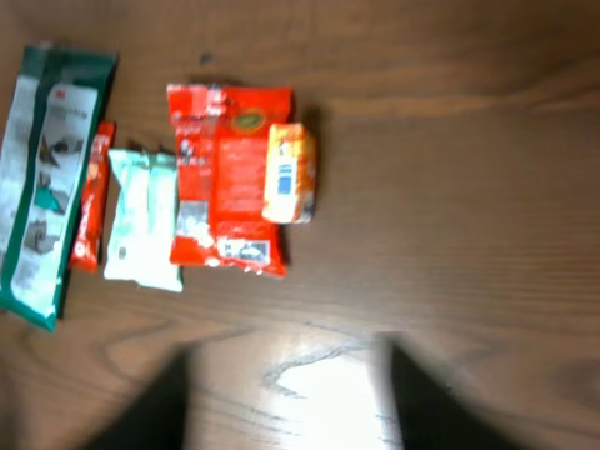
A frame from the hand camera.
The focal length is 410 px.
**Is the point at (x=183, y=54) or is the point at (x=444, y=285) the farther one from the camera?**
The point at (x=183, y=54) is further away.

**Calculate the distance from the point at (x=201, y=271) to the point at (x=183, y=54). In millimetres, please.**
211 mm or so.

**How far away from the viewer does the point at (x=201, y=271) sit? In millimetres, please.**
That's 380 mm.

